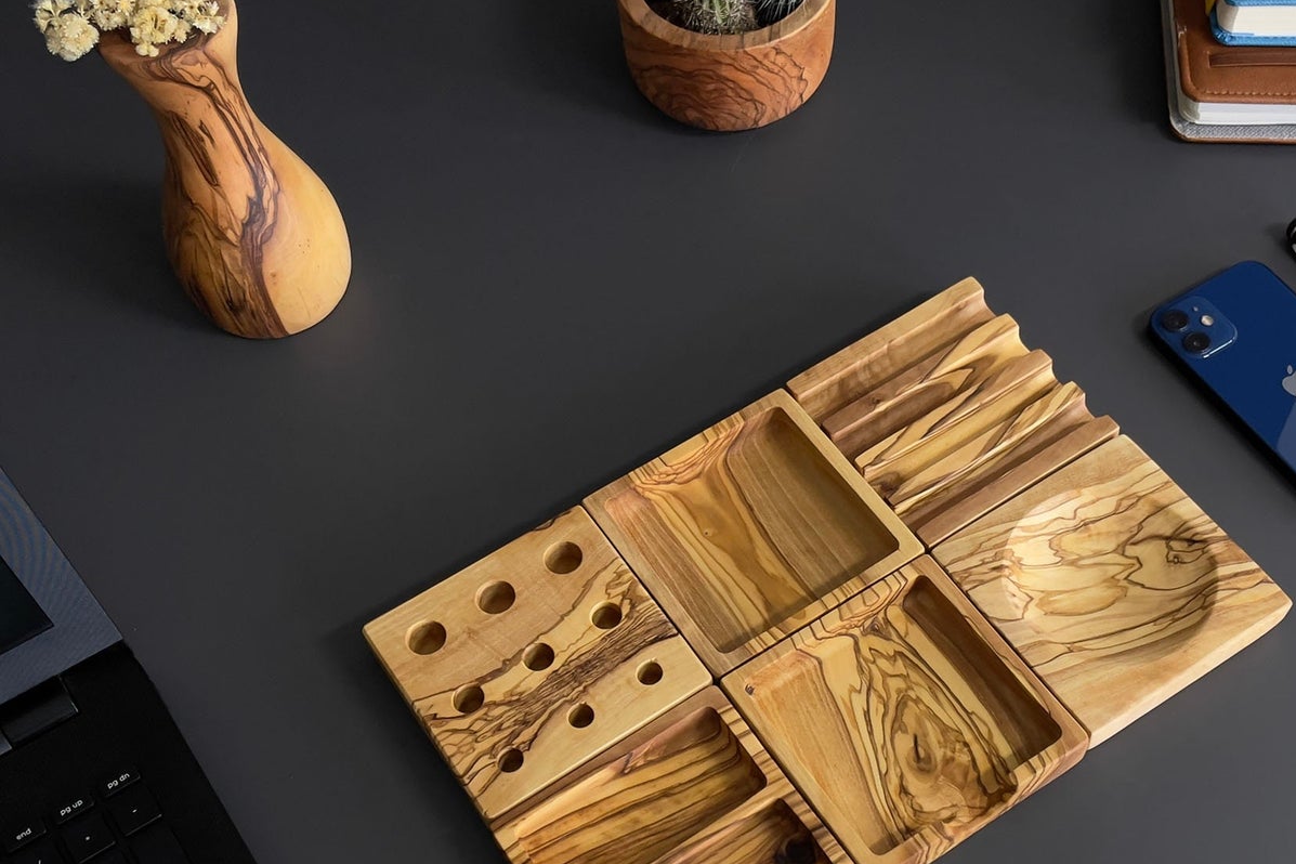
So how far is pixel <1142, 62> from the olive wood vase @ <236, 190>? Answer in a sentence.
The 3D distance between pixel <1142, 62> and the olive wood vase @ <236, 190> comes to 44.4 cm.
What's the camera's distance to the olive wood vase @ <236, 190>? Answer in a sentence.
From the viewpoint of this photo, the olive wood vase @ <236, 190> is 94.2 cm away.
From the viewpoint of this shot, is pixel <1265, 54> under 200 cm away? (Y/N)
Y
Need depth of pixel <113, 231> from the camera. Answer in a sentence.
The camera sees pixel <113, 231> at a depth of 103.9 cm.
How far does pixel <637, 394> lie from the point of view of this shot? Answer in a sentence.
Along the camera's viewing axis, pixel <637, 394> is 100.8 cm out.
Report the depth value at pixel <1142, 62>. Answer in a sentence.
The depth of pixel <1142, 62> is 109.7 cm.
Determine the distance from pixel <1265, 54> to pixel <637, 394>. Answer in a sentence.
The straight-line distance between pixel <1265, 54> and pixel <637, 394> is 33.3 cm.
